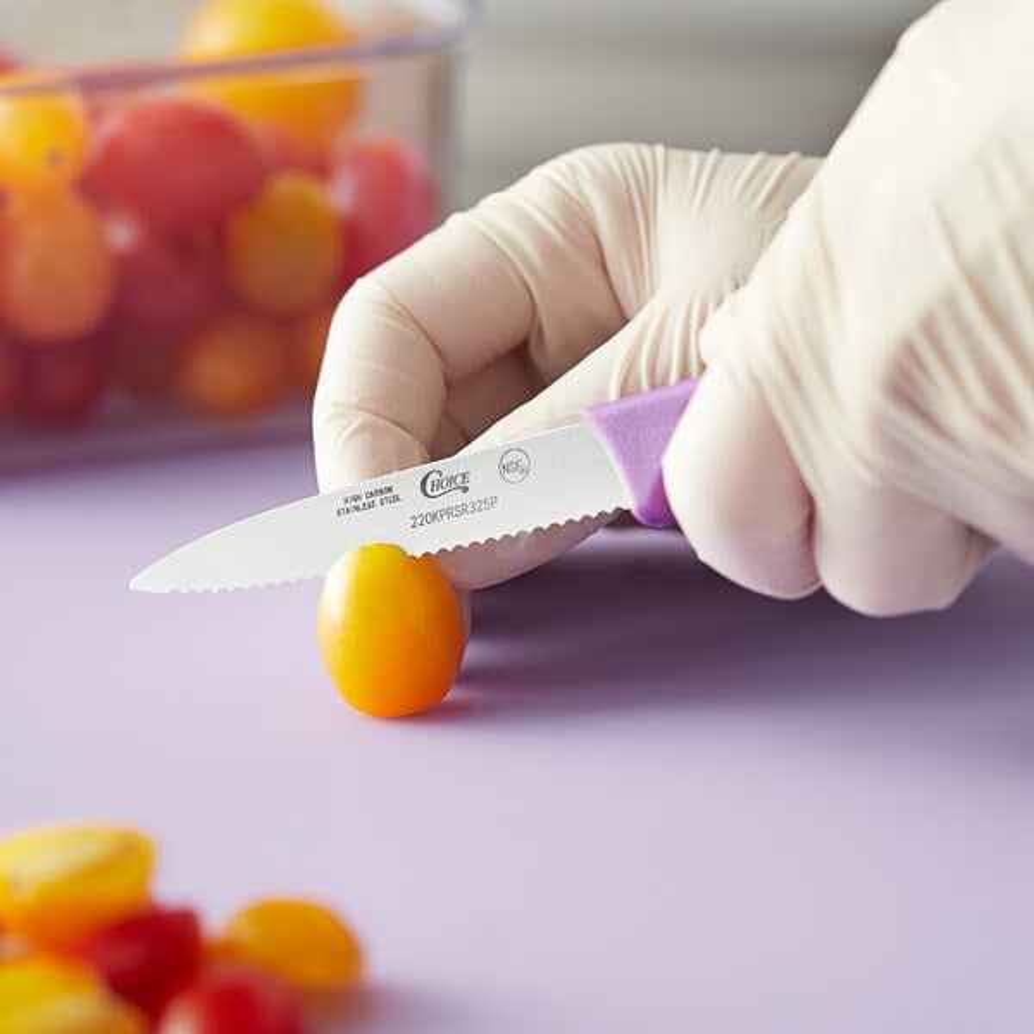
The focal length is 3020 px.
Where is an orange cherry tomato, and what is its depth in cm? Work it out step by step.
Position in the image: (390, 631)
Endpoints: (369, 547), (411, 714)
Apparent size = √((411 − 369)² + (714 − 547)²) = 172 px
Physical size ≈ 2.9 cm
Distance = focal length × physical size / apparent size = 3020 × 2.9 / 172 = 50.9 cm
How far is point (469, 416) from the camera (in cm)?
56.7
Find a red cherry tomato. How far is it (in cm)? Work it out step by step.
Position in the image: (178, 161)
Endpoints: (97, 149), (264, 173)
Apparent size = √((264 − 97)² + (173 − 149)²) = 169 px
Physical size ≈ 3.5 cm
Distance = focal length × physical size / apparent size = 3020 × 3.5 / 169 = 62.5 cm
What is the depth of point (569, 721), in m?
0.518
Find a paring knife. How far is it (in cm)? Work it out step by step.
Position in the image: (450, 498)
Endpoints: (130, 586), (667, 442)
Apparent size = √((667 − 130)² + (586 − 442)²) = 556 px
Physical size ≈ 9.5 cm
Distance = focal length × physical size / apparent size = 3020 × 9.5 / 556 = 51.6 cm
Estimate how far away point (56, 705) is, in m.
0.526
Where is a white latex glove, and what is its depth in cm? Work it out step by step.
Position in the image: (541, 314)
Endpoints: (317, 466), (797, 155)
Apparent size = √((797 − 317)² + (466 − 155)²) = 572 px
Physical size ≈ 10.5 cm
Distance = focal length × physical size / apparent size = 3020 × 10.5 / 572 = 55.4 cm
